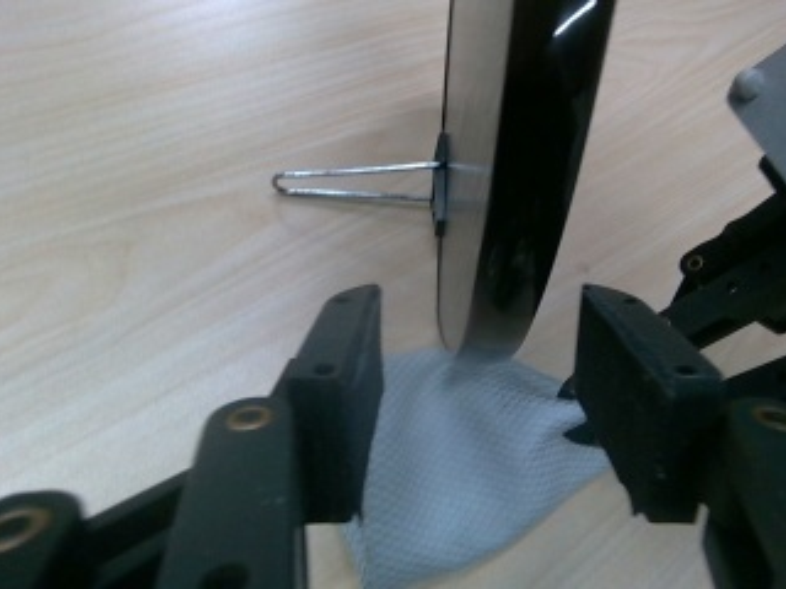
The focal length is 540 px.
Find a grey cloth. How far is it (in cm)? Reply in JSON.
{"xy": [475, 465], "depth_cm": 18.7}
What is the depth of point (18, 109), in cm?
22.1
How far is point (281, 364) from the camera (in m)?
0.204
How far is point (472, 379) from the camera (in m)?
0.200
